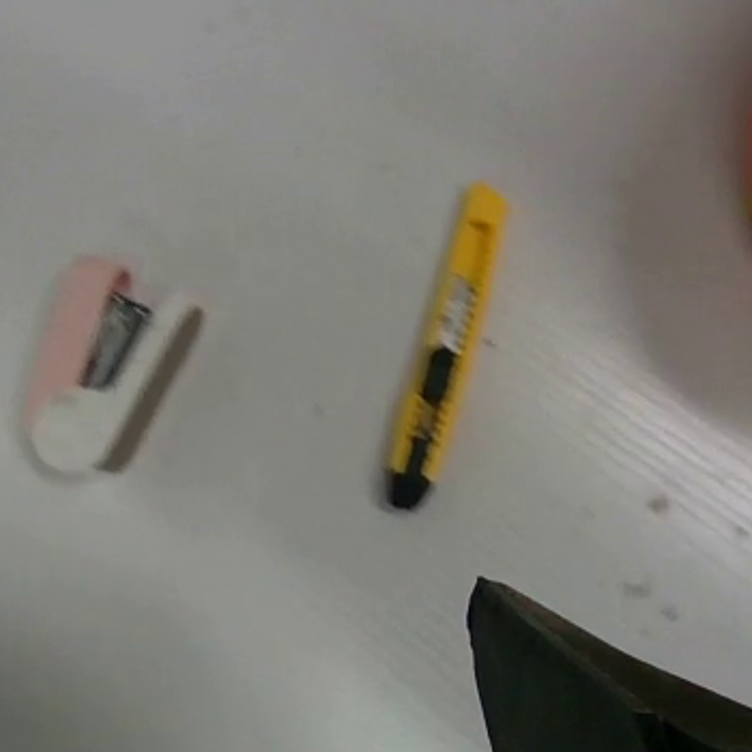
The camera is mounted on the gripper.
Which side of the image, left or right, is nearer to the pink-white stapler?

left

To move the pink-white stapler closer to the middle of the picture, which way would it have to go, right or left?

right

